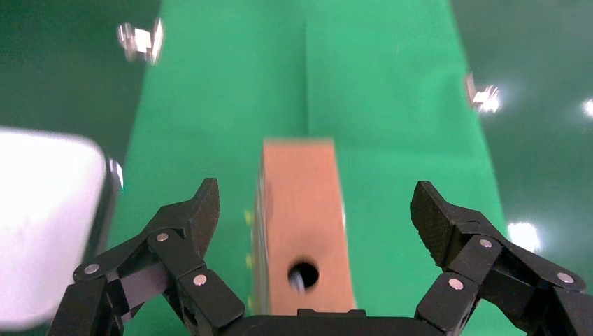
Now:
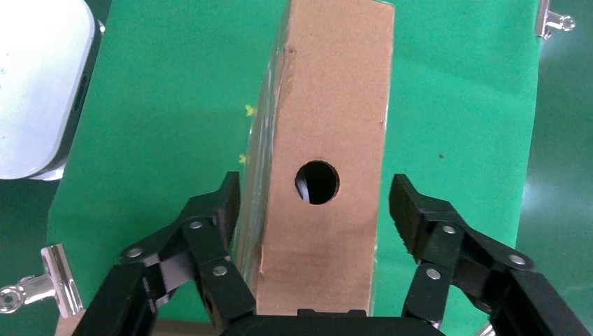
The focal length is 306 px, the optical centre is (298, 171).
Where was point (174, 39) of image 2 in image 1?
[178, 173]
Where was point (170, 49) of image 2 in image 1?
[176, 181]
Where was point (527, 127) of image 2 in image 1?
[490, 180]
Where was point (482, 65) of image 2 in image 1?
[434, 139]
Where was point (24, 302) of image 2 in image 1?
out of view
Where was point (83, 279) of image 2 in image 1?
out of view
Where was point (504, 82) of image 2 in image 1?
[457, 148]
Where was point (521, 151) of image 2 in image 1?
[492, 202]
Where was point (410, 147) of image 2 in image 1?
[394, 219]
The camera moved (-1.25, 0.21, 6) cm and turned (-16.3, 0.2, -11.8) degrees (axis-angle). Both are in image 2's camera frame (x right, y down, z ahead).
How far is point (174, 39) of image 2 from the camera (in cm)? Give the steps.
In image 1: (178, 173)
Lens distortion: small
Without the rotation = (178, 173) rotated by (16.3, -0.2, 11.8) degrees = (182, 58)
Disparity in y = 58 − 39 = 19 px
Pixels from centre = 58 − 171 = -113 px
Depth = (focal length × move down − pixels from centre × move ahead) ÷ disparity = (306 × 0.21 − (-113) × 6) ÷ 19 = (64.26 − (-678)) ÷ 19 = 742.26 ÷ 19 = 39.1 cm
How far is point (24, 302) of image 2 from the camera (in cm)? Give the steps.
In image 1: out of view, so can't triangulate
Depth by eye ≈ 31.5 cm
